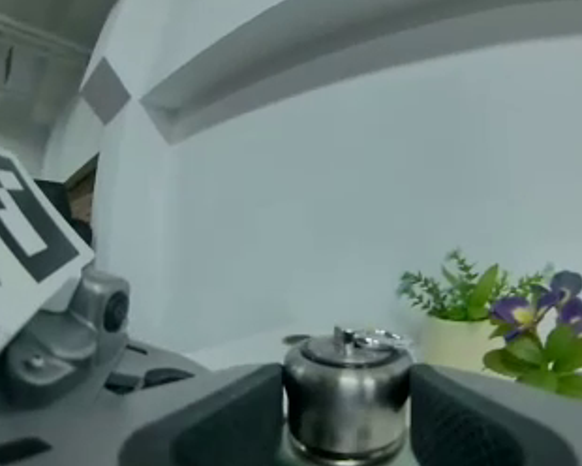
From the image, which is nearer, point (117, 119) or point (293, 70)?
point (293, 70)

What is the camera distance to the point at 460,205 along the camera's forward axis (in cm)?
43.4

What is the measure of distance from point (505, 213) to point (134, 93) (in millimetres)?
1277

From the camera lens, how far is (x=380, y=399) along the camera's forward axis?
0.087m

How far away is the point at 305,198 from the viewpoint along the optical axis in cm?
65.7

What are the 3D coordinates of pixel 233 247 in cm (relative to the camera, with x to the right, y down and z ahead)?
(-16.4, 4.0, 81.6)

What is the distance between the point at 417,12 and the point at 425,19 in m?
0.032

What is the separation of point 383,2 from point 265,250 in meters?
0.656

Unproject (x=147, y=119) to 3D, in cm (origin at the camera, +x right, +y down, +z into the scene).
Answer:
(-58.6, -44.6, 106.6)

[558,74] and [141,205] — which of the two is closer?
[558,74]

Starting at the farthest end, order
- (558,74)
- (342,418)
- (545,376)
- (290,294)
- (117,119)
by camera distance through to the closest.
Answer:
(117,119)
(290,294)
(558,74)
(545,376)
(342,418)

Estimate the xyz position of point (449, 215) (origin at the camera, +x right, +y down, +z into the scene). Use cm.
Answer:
(27.7, -3.1, 44.7)

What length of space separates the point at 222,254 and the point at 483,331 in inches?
27.77

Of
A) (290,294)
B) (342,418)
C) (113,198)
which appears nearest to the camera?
(342,418)

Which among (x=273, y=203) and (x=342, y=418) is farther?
(x=273, y=203)

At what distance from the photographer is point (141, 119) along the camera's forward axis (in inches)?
41.41

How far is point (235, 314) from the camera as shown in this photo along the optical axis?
79.7cm

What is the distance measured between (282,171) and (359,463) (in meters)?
0.668

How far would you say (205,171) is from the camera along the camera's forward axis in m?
0.936

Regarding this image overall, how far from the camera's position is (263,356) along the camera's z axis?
440 millimetres

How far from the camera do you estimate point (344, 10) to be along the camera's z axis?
0.544 meters

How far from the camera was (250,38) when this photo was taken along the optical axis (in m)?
0.677

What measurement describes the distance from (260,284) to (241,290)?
7.9 cm
